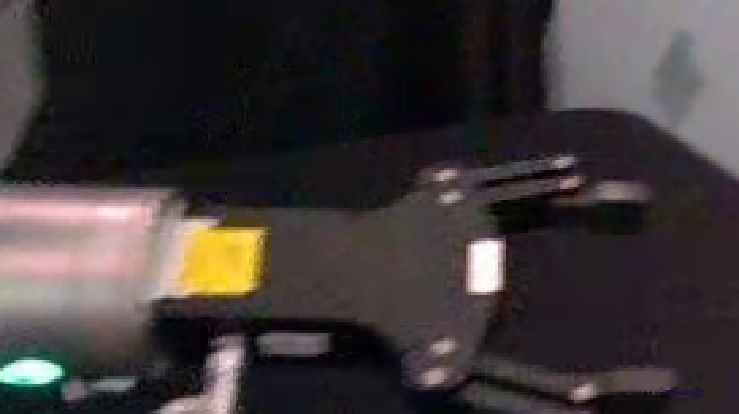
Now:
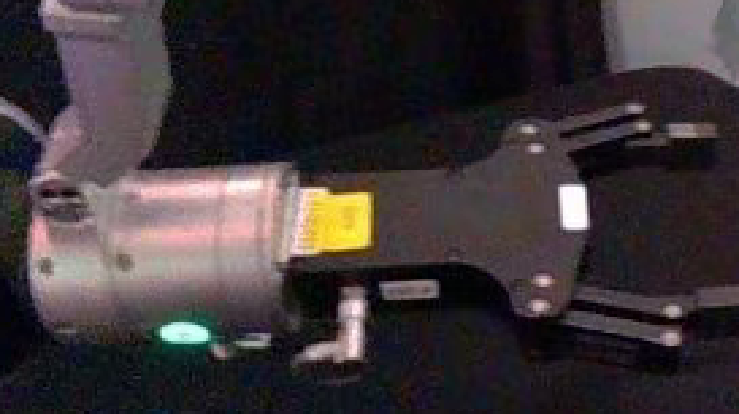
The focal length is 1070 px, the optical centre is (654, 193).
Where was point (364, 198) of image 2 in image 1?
[252, 237]
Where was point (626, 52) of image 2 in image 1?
[565, 89]
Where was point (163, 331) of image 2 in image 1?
[4, 369]
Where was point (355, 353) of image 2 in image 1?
[222, 411]
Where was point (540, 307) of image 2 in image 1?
[434, 377]
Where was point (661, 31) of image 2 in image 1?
[604, 71]
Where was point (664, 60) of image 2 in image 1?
[603, 102]
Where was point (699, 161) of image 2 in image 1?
[626, 226]
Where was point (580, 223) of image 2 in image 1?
[490, 285]
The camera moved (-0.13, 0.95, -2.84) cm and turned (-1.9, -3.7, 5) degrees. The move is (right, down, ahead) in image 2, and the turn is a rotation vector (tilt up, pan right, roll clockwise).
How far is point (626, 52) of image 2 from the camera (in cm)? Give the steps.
Match in image 1: (565, 89)
Lens distortion: small
With the camera's turn undone = (565, 89) rotated by (1.9, 3.7, -5) degrees = (624, 59)
Shift in y = 59 - 52 = 7 px, too small to triangulate
Estimated depth ≈ 98.9 cm
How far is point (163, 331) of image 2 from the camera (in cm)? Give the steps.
Match in image 1: (4, 369)
Lens distortion: too large to triangulate
Estimated depth ≈ 33.6 cm
